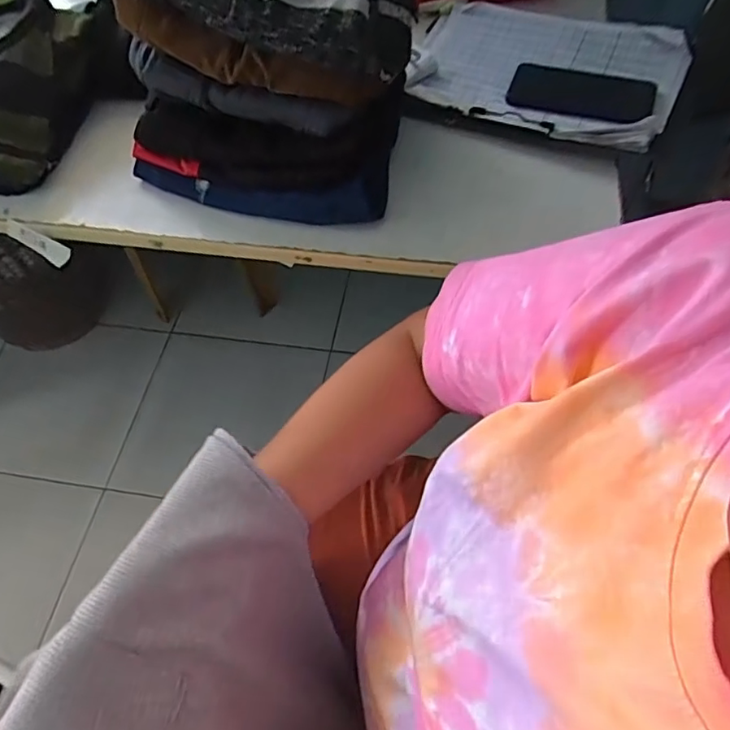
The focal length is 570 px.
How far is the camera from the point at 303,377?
1.414m

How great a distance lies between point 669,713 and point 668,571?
5.0 centimetres

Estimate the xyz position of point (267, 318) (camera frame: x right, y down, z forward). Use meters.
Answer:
(-0.235, -0.112, 1.369)

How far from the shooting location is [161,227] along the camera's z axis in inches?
23.63

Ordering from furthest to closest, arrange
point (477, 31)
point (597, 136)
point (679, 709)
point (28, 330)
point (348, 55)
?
point (28, 330), point (477, 31), point (597, 136), point (348, 55), point (679, 709)

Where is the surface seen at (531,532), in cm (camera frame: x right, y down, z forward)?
(8.7, 8.8, 30.0)

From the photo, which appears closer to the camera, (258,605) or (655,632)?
(655,632)

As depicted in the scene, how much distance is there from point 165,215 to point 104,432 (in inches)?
37.20

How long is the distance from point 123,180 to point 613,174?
0.539 m

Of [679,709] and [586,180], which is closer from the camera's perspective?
[679,709]

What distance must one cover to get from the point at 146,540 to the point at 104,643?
0.193 ft

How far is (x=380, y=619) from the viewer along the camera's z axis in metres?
0.409

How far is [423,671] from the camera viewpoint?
331mm

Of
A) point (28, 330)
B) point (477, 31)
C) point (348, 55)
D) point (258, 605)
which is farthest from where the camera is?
point (28, 330)

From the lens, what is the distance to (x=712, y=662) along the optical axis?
7.64 inches

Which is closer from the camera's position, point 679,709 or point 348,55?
point 679,709

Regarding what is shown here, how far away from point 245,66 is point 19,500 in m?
1.194

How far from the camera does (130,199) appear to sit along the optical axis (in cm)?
62.4

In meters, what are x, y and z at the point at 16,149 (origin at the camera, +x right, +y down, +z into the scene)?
(-0.369, -0.228, 0.605)

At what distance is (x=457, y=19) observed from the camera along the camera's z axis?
756 millimetres

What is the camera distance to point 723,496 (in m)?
0.212

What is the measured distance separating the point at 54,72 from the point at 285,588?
23.79 inches

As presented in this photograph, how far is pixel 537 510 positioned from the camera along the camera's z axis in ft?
0.984
